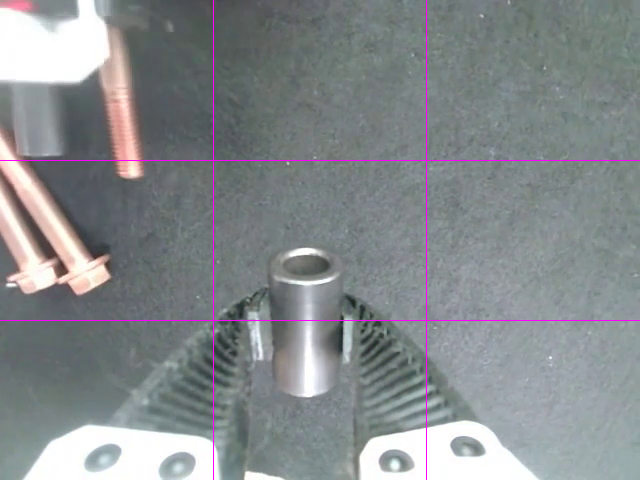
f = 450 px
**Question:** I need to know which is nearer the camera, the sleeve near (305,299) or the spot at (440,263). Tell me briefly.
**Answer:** The sleeve near (305,299), it seems.

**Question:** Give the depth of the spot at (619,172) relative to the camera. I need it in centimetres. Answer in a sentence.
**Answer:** That's 18.8 centimetres.

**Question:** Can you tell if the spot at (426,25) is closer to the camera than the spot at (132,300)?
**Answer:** yes

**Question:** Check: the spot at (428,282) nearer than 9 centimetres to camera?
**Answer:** no

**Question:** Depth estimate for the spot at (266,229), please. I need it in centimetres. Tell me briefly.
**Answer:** Looks like 19.2 centimetres.

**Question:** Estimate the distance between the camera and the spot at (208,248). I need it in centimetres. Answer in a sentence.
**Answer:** I'd estimate 19.4 centimetres.

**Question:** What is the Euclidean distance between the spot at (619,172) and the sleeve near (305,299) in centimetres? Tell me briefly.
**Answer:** Looks like 15.4 centimetres.

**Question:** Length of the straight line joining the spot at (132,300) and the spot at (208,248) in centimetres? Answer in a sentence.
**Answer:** I'd say 4.2 centimetres.

